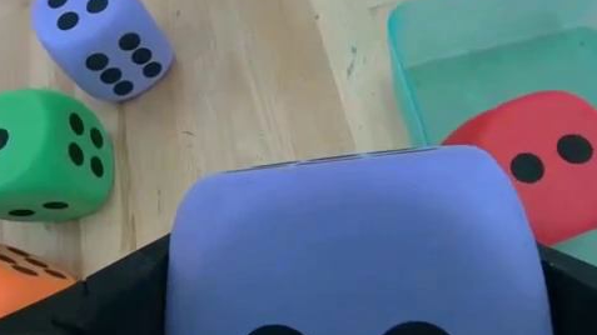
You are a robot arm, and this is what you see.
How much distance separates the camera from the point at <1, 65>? 0.404 m.
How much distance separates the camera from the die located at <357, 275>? 0.075 m.
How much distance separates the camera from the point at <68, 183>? 0.284 m.
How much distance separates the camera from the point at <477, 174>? 0.080 m.
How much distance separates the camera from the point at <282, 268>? 0.075 m.
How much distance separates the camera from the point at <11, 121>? 0.278 m.
